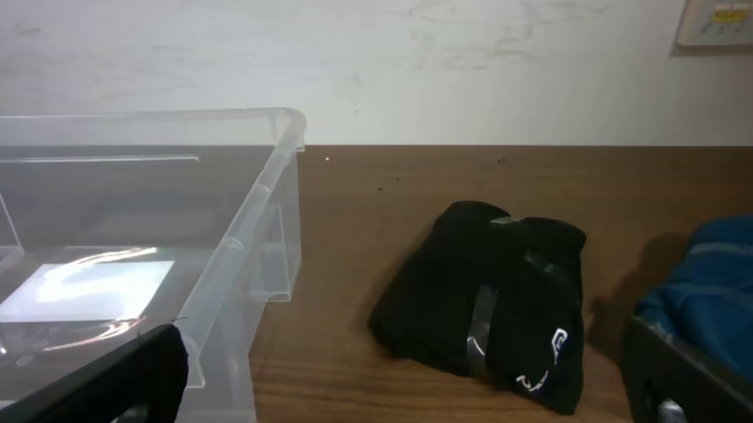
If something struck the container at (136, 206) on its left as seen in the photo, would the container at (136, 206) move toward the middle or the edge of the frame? The middle
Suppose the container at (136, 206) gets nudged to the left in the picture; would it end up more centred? No
